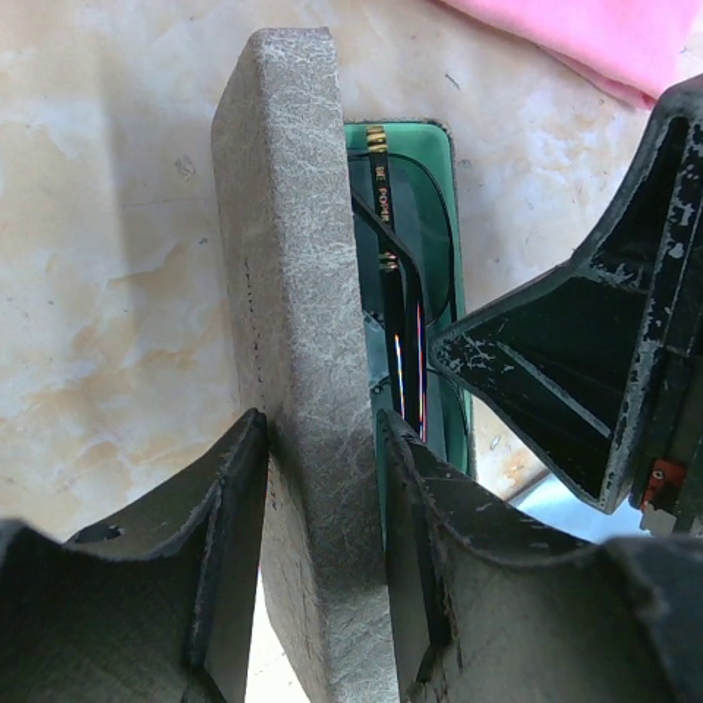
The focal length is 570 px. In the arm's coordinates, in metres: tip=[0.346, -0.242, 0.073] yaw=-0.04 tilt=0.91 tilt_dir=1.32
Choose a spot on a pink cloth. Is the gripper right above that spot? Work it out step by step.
Pink cloth: pixel (623, 44)
Going straight down, the gripper lands at: (323, 425)
Gap right in the picture ≈ 0.122 m
Gap up in the picture ≈ 0.133 m
Picture right, in the arm's axes = (cos(yaw), sin(yaw)) = (cos(-0.04), sin(-0.04)) = (0.999, -0.040)
Picture up, in the arm's axes = (-sin(yaw), cos(yaw)) = (0.040, 0.999)
Move = gap right · picture right + gap up · picture up = 0.122 · (0.999, -0.040) + 0.133 · (0.040, 0.999) = (0.127, 0.128) m
Target = tip + move = (0.346, -0.242) + (0.127, 0.128) = (0.473, -0.114) m
Length of the move = √(0.127² + 0.128²) = 0.180 m
Lined up (within 0.02 m)? 0.180 ≥ 0.02, so no
